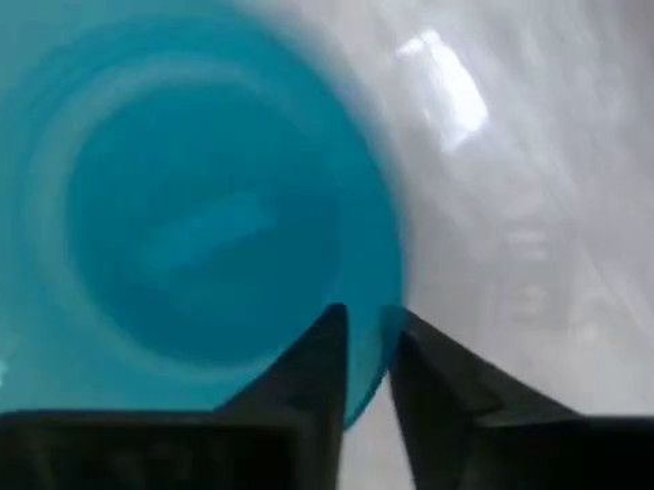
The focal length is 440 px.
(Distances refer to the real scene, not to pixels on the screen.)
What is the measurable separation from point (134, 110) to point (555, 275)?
0.130 m

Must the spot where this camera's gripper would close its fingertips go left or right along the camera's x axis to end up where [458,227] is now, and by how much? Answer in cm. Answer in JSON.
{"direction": "right", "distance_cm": 2.8}

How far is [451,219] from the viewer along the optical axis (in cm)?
13.0

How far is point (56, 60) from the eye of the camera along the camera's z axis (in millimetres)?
119

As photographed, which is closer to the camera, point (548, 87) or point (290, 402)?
point (290, 402)

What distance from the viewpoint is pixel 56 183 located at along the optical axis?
0.414 feet

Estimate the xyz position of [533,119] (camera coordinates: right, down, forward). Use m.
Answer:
(0.058, -0.036, 0.123)

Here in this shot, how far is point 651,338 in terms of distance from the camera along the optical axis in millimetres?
131

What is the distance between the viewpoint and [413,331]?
8.6 centimetres

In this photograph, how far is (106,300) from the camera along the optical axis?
5.27 inches

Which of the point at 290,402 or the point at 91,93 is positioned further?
the point at 91,93

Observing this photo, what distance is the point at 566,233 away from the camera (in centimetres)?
12.8

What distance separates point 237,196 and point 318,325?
0.167 feet

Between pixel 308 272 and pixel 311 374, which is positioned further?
pixel 308 272

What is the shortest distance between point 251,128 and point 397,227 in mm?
50

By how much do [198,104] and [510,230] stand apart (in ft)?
0.315

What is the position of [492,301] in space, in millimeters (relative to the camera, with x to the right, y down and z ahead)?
(51, 17, 133)

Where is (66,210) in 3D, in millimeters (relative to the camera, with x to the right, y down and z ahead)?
(-77, -10, 128)

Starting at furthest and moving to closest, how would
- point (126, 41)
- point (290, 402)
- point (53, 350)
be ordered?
point (53, 350) > point (126, 41) > point (290, 402)

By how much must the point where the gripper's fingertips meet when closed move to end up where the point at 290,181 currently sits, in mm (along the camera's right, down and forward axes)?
(-21, -37, 13)

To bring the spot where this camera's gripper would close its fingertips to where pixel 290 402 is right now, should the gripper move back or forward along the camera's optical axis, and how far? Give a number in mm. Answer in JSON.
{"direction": "back", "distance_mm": 49}

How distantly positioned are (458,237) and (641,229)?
0.052 metres

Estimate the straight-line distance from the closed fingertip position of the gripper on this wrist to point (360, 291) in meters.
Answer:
0.017

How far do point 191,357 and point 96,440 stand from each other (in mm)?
105

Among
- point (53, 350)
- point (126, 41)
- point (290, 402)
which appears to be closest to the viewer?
point (290, 402)

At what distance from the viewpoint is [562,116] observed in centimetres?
12.2

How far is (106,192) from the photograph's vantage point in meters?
0.126
